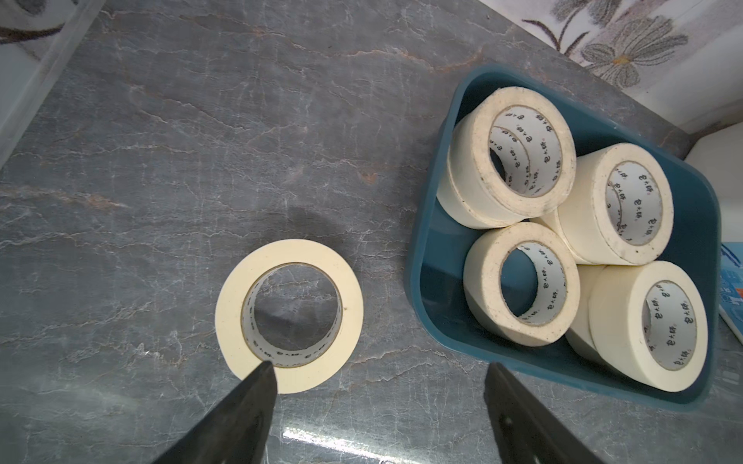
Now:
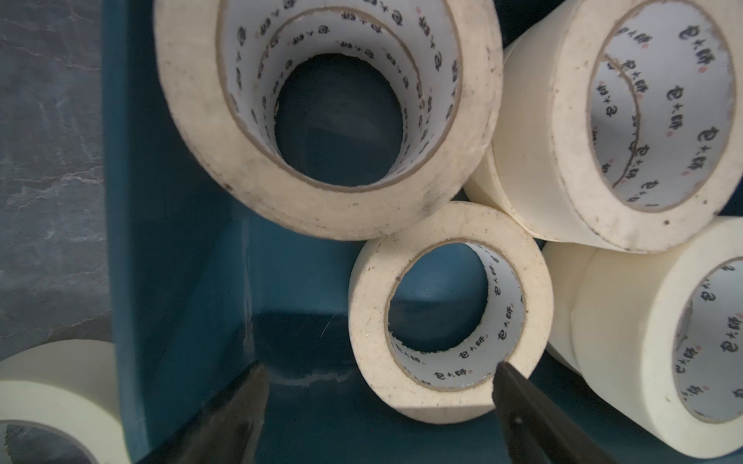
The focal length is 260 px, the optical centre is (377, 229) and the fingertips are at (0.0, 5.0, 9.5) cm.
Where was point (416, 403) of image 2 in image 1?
[508, 325]
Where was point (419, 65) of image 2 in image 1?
[531, 159]
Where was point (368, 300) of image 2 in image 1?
[493, 258]
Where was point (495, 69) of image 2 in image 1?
[573, 167]
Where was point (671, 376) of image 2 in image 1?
[642, 330]
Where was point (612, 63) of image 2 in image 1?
[609, 183]
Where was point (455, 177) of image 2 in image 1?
[556, 202]
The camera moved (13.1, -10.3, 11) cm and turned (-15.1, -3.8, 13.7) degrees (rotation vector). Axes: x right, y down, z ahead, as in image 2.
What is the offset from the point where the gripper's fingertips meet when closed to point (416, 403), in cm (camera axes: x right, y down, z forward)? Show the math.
In image 1: (508, 325)
Lens distortion: small
Corrected for the turn = (508, 325) rotated by (15.1, 3.8, -13.7) degrees = (535, 220)
Disparity in y = 220 − 403 = -183 px
Pixels from centre = 220 − 229 = -9 px
Depth = (focal length × move down − pixels from centre × move ahead) / disparity = (260 × (-10.3) − (-9) × 11) / (-183) = (-2678 − (-99)) / (-183) = -2579 / (-183) = 14.1 cm
Right of the camera ≈ 2.1 cm
Down from the camera ≈ 8.9 cm
From the fingertips = (right, down, depth) − fingertips = (2.1, 8.9, 14.1) − (0.0, 5.0, 9.5) = (2.1, 3.9, 4.6) cm
If I closed now, would that point be between the fingertips? no
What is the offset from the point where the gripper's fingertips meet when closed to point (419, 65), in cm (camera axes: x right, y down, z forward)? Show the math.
In image 1: (531, 159)
Lens distortion: small
Corrected for the turn = (531, 159) rotated by (15.1, 3.8, -13.7) degrees = (545, 27)
Disparity in x = 545 − 419 = 126 px
Pixels from centre = 545 − 377 = 168 px
Depth = (focal length × move right − pixels from centre × move ahead) / disparity = (260 × 13.1 − 168 × 11) / 126 = (3406 − 1848) / 126 = 1558 / 126 = 12.4 cm
Right of the camera ≈ 2.0 cm
Down from the camera ≈ -7.3 cm
From the fingertips = (right, down, depth) − fingertips = (2.0, -7.3, 12.4) − (0.0, 5.0, 9.5) = (2.0, -12.3, 2.9) cm
If I closed now, would that point be between the fingertips? no
